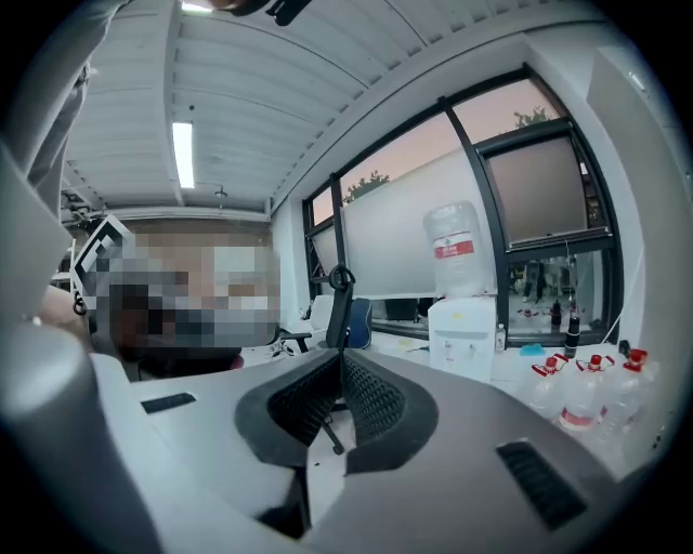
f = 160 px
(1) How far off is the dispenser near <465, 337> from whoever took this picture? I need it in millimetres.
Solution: The camera is separated from the dispenser near <465, 337> by 599 mm.
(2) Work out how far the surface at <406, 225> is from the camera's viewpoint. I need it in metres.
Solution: Looking through the camera, the surface at <406, 225> is about 1.502 m away.
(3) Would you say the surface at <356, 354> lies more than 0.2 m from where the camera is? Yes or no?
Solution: No
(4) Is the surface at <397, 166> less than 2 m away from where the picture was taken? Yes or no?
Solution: Yes
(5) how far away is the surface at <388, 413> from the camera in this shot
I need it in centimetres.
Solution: The distance between the lens and the surface at <388, 413> is 6.2 cm.
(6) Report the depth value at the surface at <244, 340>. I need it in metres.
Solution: The depth of the surface at <244, 340> is 0.103 m.
